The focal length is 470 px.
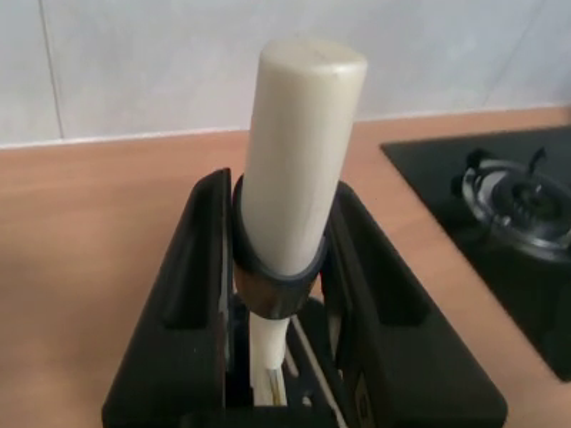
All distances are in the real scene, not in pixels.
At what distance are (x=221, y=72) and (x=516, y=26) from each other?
464mm

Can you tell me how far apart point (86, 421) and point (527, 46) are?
82.2 cm

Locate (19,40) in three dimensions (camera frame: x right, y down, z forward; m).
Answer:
(-0.328, -0.215, 0.537)

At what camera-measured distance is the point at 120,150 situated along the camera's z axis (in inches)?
26.37

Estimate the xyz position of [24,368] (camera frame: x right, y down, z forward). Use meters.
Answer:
(-0.257, 0.153, 0.433)

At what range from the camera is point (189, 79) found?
2.199 feet

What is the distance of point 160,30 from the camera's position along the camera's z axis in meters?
0.60

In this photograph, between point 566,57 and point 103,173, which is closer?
point 103,173

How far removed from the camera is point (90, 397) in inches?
17.10

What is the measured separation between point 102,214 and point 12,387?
0.779 feet

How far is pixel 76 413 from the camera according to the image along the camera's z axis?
421 mm

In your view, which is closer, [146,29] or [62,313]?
[62,313]

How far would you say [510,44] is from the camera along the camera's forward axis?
30.70 inches

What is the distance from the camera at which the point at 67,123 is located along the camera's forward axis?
65.5 centimetres

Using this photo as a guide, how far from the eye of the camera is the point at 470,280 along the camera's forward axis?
503 mm

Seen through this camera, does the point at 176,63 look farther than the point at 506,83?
No

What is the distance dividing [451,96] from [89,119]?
1.987 ft

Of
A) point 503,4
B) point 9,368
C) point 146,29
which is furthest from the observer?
point 503,4

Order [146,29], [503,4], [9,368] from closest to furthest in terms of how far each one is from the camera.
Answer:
[9,368] < [146,29] < [503,4]

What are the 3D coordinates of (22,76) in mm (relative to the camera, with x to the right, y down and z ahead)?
(-346, -181, 574)

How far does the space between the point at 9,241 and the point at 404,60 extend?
629mm

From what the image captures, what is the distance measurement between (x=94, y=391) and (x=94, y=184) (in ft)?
0.95

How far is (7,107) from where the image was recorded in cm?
60.2
